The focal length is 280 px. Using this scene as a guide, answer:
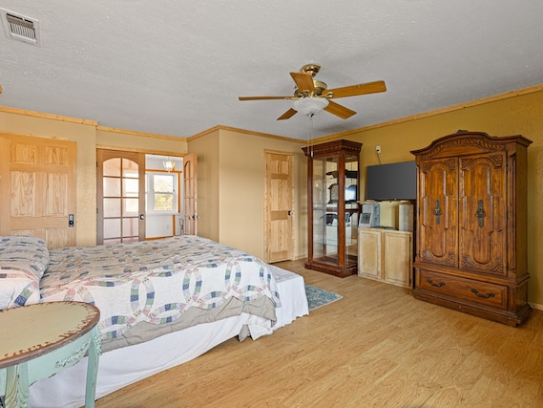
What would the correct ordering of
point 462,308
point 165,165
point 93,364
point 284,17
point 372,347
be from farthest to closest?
point 165,165 → point 462,308 → point 372,347 → point 284,17 → point 93,364

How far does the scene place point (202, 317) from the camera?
87.9 inches

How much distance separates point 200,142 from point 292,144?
179 centimetres

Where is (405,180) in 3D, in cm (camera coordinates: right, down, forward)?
(195, -35, 405)

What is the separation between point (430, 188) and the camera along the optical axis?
3339 mm

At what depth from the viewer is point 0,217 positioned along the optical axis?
338cm

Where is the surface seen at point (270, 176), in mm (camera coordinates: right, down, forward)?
(-17, -527, 5293)

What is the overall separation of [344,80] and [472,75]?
4.22ft

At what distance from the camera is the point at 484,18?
1.91 meters

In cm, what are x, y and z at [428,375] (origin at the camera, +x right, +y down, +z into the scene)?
(112, 122, 199)

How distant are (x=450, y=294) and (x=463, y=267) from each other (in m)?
0.35

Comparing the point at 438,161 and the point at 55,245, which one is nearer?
the point at 438,161

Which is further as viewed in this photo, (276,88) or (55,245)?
(55,245)

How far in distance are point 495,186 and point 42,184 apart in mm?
5607

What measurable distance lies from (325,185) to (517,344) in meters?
3.14

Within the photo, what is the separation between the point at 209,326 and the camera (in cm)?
227

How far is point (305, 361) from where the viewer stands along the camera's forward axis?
7.11ft

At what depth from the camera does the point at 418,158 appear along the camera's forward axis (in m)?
3.46

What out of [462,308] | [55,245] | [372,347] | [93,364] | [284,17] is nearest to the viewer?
[93,364]

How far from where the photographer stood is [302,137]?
219 inches

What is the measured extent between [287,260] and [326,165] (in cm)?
203

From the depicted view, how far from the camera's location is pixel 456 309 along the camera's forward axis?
306 centimetres

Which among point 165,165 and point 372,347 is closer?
point 372,347
